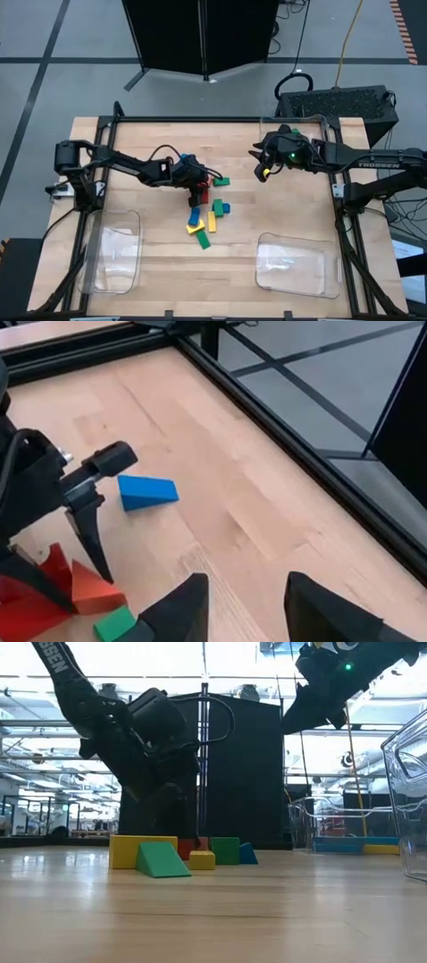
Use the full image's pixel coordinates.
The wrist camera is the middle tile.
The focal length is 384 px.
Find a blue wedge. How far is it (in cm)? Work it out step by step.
Position in the image: (150, 491)
Edge pixels: (146, 476), (151, 507)
Apparent size = √((151 − 146)² + (507 − 476)²) = 31 px
Physical size ≈ 3.4 cm
Depth = focal length × physical size / apparent size = 384 × 3.4 / 31 = 42.1 cm
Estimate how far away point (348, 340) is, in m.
2.422
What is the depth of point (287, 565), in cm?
36.8
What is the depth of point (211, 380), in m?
0.564
